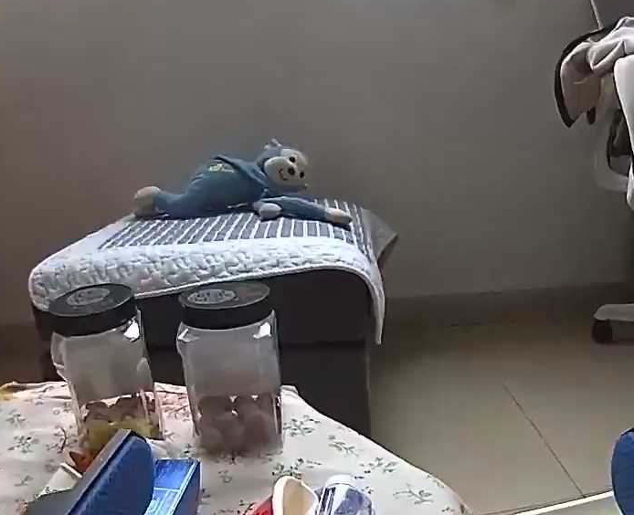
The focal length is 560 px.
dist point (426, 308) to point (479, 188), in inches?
Point (426, 308) and point (479, 188) sit about 13.8 inches from each other.
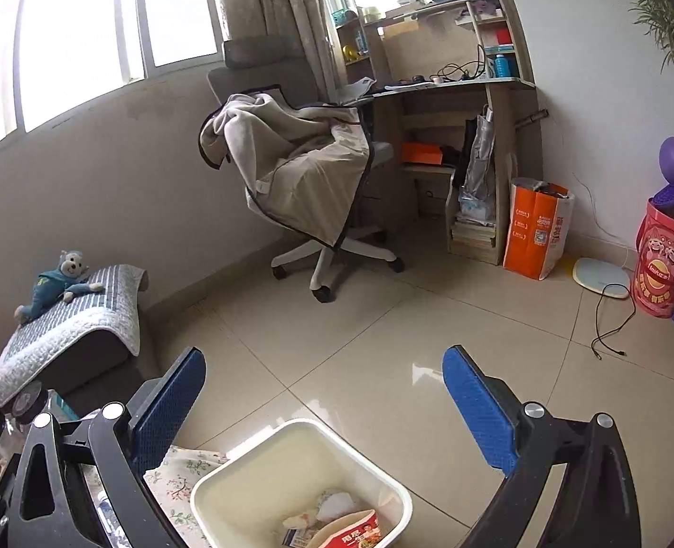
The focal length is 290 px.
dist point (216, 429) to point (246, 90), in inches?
Point (216, 429) and point (246, 90) sit about 45.3 inches from each other.
